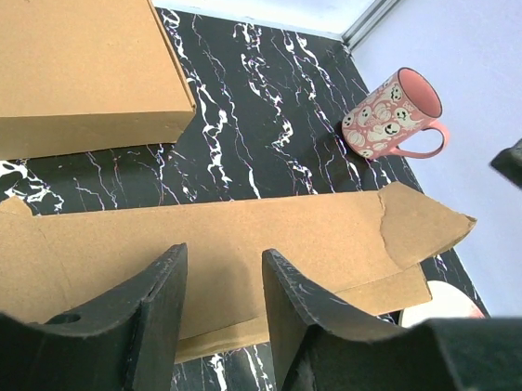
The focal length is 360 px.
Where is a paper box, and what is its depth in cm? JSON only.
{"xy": [359, 243], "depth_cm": 20.6}
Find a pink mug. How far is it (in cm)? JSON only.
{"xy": [403, 107], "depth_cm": 48.6}
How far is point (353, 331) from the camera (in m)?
0.068
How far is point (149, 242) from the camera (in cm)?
15.8
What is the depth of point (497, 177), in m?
0.586
